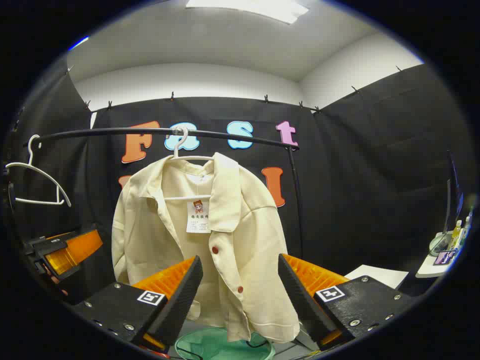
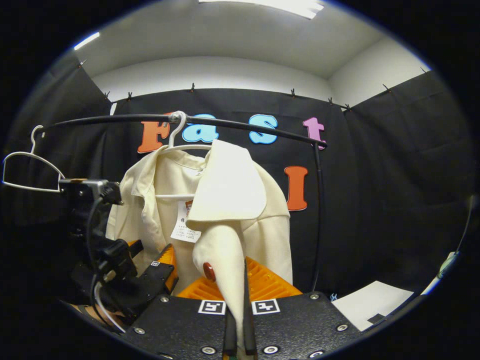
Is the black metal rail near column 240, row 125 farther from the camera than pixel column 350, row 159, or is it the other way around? pixel column 350, row 159
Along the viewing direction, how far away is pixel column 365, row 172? 0.977m
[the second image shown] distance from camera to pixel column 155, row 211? 0.248m
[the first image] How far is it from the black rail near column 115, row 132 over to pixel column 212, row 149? 0.802m
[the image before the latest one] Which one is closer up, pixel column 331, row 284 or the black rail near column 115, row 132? pixel column 331, row 284
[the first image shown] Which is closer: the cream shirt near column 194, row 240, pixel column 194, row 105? the cream shirt near column 194, row 240
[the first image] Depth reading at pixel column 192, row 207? 0.328m
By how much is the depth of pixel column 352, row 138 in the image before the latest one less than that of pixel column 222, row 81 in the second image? 0.377m
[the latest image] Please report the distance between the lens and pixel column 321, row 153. 1.065m
